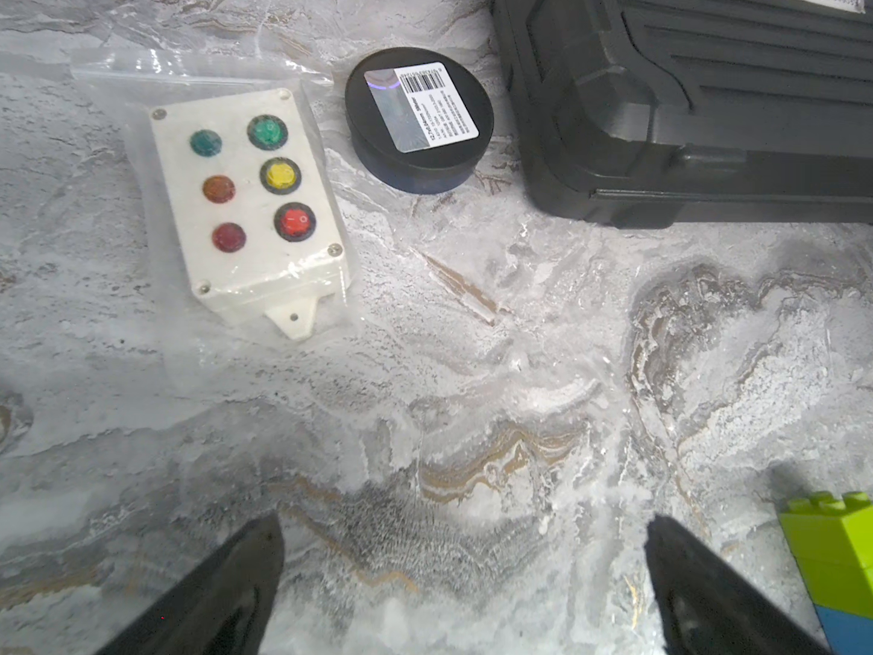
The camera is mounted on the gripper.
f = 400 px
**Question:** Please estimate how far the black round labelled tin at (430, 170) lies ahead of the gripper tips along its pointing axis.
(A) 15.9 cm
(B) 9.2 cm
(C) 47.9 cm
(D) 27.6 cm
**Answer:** A

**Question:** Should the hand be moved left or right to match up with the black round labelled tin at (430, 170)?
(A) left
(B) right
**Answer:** A

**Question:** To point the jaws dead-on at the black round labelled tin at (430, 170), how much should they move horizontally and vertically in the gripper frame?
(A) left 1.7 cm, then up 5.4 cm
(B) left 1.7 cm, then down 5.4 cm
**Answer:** A

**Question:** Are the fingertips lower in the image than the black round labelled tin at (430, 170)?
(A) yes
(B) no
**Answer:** A

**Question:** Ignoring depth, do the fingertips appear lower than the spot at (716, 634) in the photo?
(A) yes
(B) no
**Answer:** B

